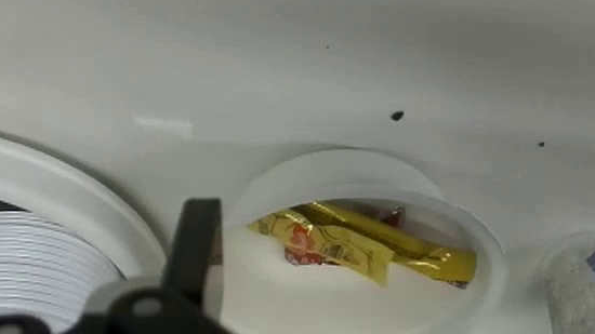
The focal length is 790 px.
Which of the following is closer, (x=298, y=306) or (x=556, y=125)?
(x=556, y=125)

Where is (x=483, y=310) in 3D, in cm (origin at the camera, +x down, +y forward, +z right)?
(7.2, 40.2, 9.2)

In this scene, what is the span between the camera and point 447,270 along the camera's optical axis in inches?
15.06

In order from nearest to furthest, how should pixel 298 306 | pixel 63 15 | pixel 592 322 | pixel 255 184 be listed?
pixel 63 15, pixel 255 184, pixel 592 322, pixel 298 306

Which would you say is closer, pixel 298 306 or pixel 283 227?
pixel 283 227

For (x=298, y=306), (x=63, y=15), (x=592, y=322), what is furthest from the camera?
(x=298, y=306)

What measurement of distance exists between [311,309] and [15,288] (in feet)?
0.546

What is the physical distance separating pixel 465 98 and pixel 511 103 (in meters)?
0.022

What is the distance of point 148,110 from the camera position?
0.361 metres

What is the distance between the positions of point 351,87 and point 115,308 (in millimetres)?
251

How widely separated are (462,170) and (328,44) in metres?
0.108

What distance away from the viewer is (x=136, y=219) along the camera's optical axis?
1.321 feet

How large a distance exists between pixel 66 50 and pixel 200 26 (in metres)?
0.059

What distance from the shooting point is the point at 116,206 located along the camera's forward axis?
15.27 inches

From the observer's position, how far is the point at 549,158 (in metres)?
0.395

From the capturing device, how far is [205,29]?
0.329 meters

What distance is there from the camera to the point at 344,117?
1.212 feet

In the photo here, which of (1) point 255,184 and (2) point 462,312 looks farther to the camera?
(2) point 462,312

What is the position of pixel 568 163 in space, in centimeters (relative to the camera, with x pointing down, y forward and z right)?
(-0.2, 39.9, 13.5)

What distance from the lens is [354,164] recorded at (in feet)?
1.177

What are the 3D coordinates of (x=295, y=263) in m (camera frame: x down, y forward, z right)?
(0.052, 0.437, -0.001)

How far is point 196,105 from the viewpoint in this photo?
0.360 metres

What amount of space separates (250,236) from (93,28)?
5.90 inches
